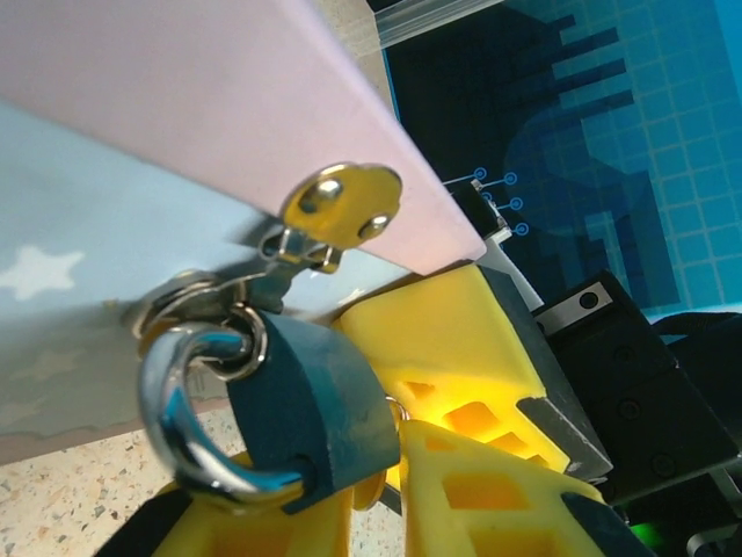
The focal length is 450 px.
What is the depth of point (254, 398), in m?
0.062
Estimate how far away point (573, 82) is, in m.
0.607
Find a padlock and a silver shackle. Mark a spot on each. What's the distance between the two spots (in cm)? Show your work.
Padlock: at (311, 400), depth ≈ 5.8 cm
Silver shackle: at (175, 435), depth ≈ 4.7 cm
Gap across the image ≈ 1.3 cm
Depth gap = 5.8 − 4.7 = 1.1 cm
Straight-line distance = √(gap across the image² + depth gap²) = √(1.3² + 1.1²) = 1.7 cm
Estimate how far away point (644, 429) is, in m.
0.119
